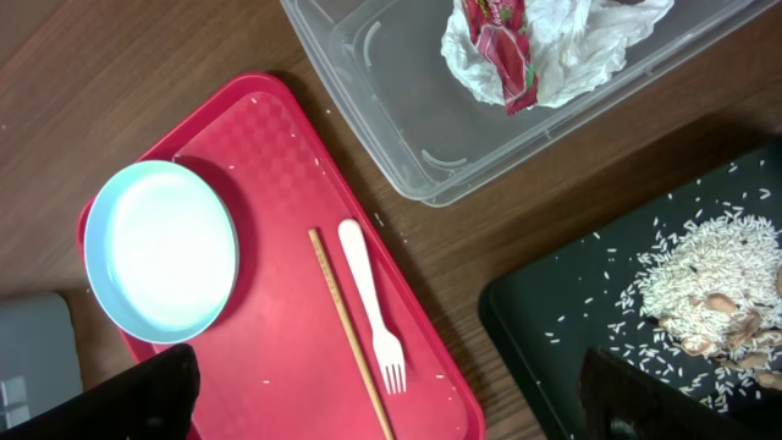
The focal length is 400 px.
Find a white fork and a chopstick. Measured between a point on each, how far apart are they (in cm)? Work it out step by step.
White fork: at (386, 346), depth ~ 35.6 cm
Chopstick: at (313, 231), depth ~ 37.2 cm
Difference across the image ~ 12.4 cm
Depth difference = 37.2 - 35.6 = 1.6 cm
Total distance = sqrt(difference across the image**2 + depth difference**2) = sqrt(12.4**2 + 1.6**2) = 12.5 cm
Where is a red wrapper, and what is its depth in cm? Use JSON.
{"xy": [486, 29], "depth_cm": 29.8}
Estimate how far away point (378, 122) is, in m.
0.349
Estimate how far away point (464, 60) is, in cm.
30.9
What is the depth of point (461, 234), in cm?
34.7
